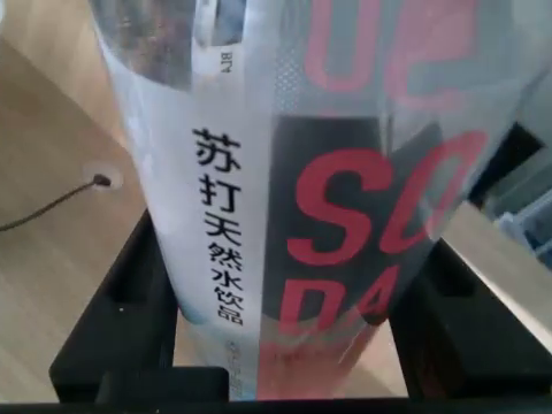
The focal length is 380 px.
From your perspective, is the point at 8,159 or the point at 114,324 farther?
the point at 8,159

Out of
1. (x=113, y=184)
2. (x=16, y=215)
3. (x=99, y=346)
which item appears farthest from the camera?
(x=113, y=184)

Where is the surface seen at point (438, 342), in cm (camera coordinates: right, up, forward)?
(3.4, -2.8, 8.2)

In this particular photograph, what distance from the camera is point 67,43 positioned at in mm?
527

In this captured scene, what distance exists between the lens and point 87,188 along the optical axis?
47.2 centimetres

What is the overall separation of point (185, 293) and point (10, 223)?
39.6cm

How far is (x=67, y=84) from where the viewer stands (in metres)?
0.55

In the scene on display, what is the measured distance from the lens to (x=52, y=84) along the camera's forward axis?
1.835 feet

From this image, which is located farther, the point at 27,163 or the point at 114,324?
the point at 27,163

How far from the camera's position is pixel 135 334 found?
0.07m

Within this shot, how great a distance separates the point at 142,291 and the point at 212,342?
0.02 m

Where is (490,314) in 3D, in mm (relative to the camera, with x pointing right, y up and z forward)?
(45, -23, 84)

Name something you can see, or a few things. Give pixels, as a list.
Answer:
- soda bottle (299, 173)

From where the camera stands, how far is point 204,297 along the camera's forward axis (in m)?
0.08

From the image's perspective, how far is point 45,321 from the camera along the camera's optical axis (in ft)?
1.11

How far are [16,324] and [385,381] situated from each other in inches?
16.93

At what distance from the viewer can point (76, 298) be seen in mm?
369

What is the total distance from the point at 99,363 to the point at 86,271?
0.37 metres
